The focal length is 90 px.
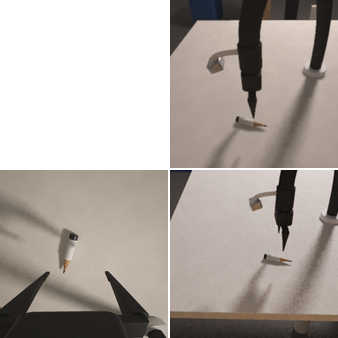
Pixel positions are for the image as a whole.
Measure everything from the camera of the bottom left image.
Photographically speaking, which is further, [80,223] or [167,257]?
[167,257]

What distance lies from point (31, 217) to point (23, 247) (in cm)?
7.1

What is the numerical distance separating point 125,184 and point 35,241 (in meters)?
0.204

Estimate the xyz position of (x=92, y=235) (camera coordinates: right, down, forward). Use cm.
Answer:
(1.8, -4.0, 18.2)

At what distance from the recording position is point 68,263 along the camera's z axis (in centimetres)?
19.3

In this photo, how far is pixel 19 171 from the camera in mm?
146

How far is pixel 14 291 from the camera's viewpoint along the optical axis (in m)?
0.244

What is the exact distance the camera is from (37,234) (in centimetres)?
18.4

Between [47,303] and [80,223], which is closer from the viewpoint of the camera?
[80,223]

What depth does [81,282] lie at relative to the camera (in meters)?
0.228

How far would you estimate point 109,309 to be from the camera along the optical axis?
0.263 meters

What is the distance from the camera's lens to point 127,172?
144mm

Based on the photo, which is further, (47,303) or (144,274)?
(47,303)

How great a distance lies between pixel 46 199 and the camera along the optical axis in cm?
16.0

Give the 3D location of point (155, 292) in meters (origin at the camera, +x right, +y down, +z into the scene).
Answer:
(0.193, 0.103, 0.235)

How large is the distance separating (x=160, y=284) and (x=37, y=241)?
1.050 ft

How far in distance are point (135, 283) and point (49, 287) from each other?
0.227 metres
